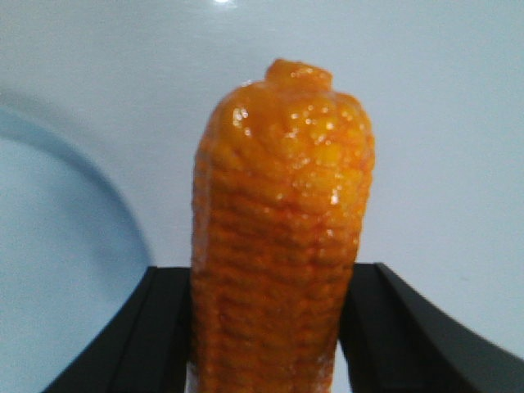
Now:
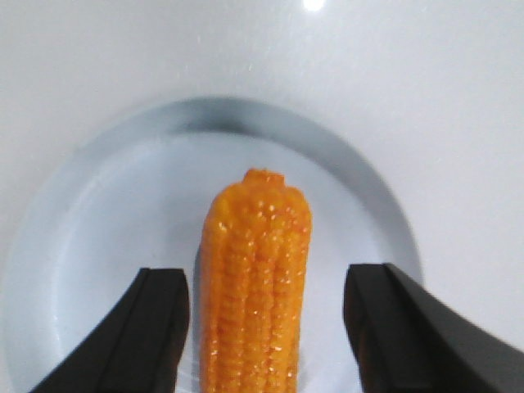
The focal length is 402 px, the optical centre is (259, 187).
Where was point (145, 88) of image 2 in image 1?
out of view
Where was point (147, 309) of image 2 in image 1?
on the gripper
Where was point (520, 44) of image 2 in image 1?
out of view
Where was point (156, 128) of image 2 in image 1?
out of view
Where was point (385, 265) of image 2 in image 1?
on the gripper
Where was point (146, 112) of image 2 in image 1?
out of view
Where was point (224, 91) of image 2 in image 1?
out of view
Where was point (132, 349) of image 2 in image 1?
on the gripper
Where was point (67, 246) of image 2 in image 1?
out of view
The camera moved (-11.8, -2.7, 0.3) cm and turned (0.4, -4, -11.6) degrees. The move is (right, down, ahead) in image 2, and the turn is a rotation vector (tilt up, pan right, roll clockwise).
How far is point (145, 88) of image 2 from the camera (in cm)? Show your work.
In image 1: out of view, so can't triangulate
Estimated depth ≈ 18.9 cm
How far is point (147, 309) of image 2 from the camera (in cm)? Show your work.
In image 1: it moves with the camera, so can't triangulate
Estimated depth ≈ 9.0 cm
